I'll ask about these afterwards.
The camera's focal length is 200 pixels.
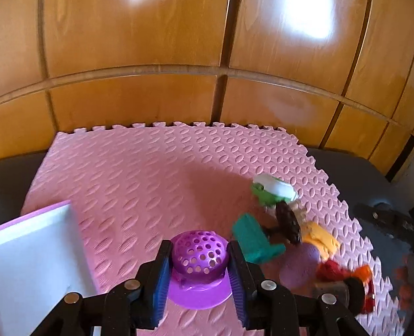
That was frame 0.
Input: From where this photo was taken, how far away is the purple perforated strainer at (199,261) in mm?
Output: 94 mm
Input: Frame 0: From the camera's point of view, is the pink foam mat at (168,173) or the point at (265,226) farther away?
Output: The pink foam mat at (168,173)
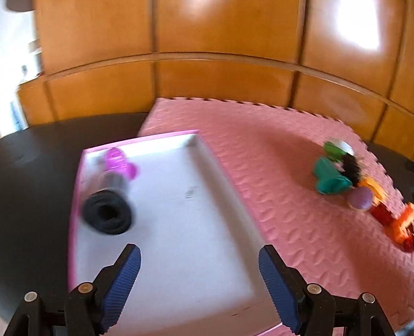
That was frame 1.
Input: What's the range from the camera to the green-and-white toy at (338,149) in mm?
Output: 328 mm
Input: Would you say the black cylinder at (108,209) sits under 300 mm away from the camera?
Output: Yes
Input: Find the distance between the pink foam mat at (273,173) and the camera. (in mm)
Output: 318 mm
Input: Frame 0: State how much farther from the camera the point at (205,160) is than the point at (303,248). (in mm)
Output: 138 mm
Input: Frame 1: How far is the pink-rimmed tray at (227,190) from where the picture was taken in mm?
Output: 259 mm
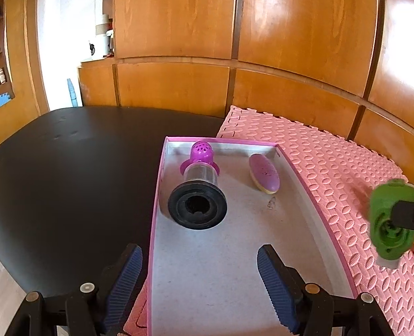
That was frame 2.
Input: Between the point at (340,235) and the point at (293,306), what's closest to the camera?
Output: The point at (293,306)
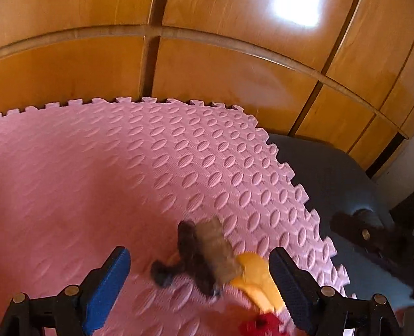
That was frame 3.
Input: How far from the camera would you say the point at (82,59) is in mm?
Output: 257 mm
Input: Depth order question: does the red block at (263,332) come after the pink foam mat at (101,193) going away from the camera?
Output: No
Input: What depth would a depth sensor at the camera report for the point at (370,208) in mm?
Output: 380 mm
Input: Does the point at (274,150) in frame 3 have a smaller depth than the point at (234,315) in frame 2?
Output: No
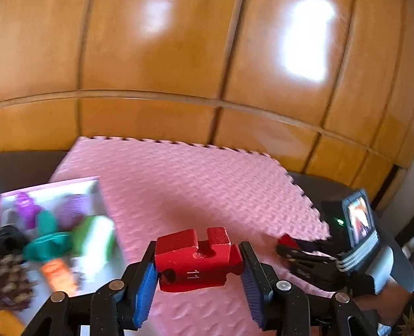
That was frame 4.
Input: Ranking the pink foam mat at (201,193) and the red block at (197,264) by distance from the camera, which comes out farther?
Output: The pink foam mat
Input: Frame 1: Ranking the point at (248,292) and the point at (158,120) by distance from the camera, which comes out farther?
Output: The point at (158,120)
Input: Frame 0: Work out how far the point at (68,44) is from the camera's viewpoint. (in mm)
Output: 275 mm
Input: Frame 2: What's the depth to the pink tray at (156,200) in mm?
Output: 207 mm
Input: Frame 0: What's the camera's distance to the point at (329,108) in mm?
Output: 518 mm
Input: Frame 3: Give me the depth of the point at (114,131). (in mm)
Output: 265 mm
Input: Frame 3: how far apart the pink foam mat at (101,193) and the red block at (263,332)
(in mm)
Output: 205 mm
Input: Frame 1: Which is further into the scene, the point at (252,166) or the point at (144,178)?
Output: The point at (252,166)
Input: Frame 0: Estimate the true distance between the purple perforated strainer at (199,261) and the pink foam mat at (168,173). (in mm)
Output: 244 mm
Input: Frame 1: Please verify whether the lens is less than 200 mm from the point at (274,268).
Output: Yes
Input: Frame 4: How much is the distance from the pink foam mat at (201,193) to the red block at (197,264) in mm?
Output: 299 mm
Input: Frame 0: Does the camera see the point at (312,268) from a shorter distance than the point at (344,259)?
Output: Yes
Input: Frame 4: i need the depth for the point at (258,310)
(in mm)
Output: 64 mm
